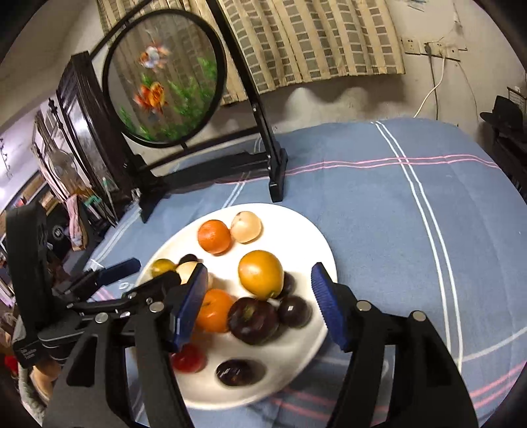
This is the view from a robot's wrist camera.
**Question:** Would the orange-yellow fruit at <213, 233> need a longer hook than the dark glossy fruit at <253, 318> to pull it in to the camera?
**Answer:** Yes

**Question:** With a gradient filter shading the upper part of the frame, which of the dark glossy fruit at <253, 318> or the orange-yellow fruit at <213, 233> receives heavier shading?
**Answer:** The orange-yellow fruit

